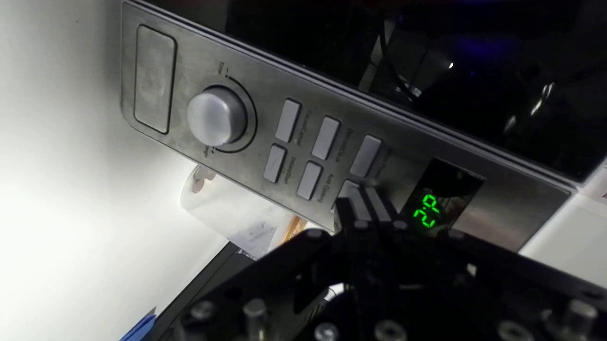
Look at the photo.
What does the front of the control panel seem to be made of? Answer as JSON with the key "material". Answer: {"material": "metal"}
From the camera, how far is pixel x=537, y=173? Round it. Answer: Approximately 15 cm.
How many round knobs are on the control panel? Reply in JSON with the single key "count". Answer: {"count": 1}
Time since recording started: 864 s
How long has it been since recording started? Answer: 864 s
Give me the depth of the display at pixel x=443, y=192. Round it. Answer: Approximately 17 cm.
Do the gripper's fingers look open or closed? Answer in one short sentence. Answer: The gripper's fingers look closed.
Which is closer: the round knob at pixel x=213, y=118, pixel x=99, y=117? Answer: The round knob at pixel x=213, y=118.
